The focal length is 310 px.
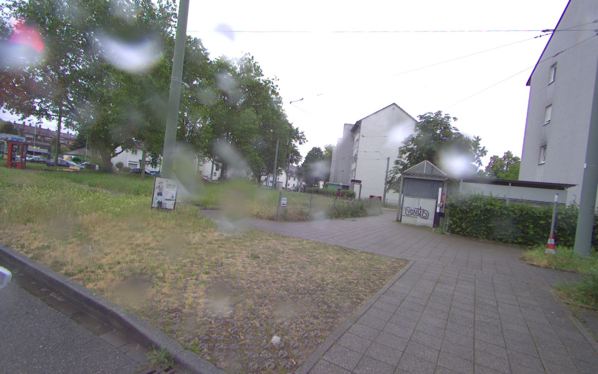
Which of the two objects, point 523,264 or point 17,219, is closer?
point 17,219

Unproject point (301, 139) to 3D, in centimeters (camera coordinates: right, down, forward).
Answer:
(24, -846, 4838)

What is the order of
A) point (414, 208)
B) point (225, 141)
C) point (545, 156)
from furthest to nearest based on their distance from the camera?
point (225, 141) > point (545, 156) > point (414, 208)

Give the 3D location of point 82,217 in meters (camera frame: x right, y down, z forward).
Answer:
(-4.96, 0.47, 6.98)

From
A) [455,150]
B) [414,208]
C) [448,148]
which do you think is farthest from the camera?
[448,148]

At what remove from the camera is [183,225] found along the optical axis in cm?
809

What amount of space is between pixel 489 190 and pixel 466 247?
14.1ft

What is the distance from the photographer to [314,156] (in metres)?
74.9

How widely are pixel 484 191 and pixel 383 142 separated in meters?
43.1

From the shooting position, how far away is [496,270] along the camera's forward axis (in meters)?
7.01

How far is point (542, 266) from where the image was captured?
25.5 feet

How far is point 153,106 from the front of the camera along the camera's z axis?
21.0 m

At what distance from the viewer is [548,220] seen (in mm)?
10935

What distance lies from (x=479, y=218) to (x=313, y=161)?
6447 cm

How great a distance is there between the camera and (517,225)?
448 inches

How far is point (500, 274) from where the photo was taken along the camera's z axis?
6.61 meters

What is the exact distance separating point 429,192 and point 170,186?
12.3 m

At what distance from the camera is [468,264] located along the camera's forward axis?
7.41m

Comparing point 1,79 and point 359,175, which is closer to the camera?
point 1,79

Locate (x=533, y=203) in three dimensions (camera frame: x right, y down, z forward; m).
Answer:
(9.13, 0.33, 12.06)

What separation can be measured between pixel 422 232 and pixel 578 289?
6.78 m

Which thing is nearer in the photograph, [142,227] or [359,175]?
[142,227]

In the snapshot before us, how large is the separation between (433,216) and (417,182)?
1.87 m
